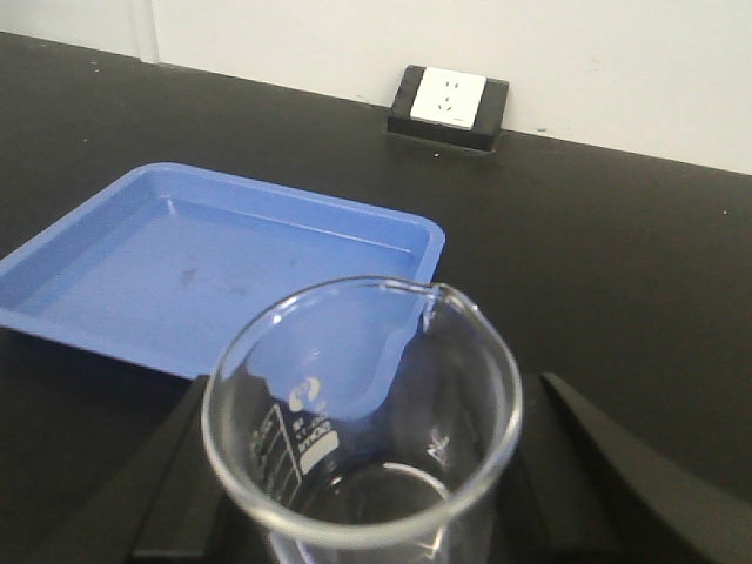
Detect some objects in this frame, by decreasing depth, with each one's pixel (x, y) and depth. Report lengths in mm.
1. power outlet box: [432, 103]; 790 mm
2. blue tray: [161, 268]; 515 mm

